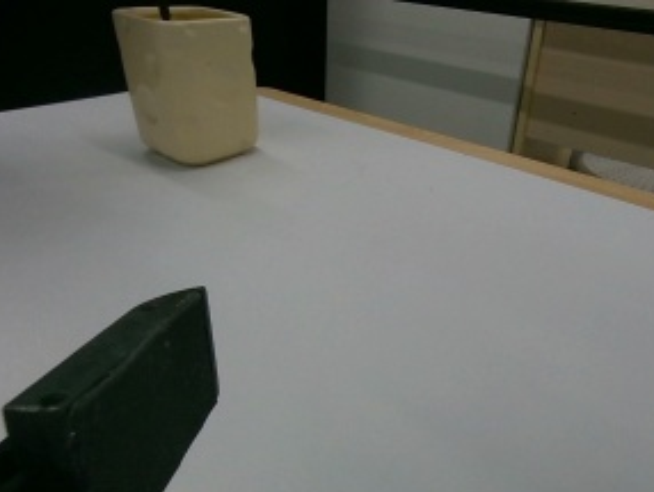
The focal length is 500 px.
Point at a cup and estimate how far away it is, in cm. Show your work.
Location: (188, 67)
Endpoints: (128, 89), (253, 77)
Span in pixels = sqrt((253 - 128)^2 + (89 - 77)^2) = 126 px
Actual span: about 9.9 cm
Depth = focal length * actual span / span in pixels = 500 * 9.9 / 126 = 39.3 cm
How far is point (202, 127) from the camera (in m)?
0.392
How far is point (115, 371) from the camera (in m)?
0.065
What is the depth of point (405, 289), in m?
0.279
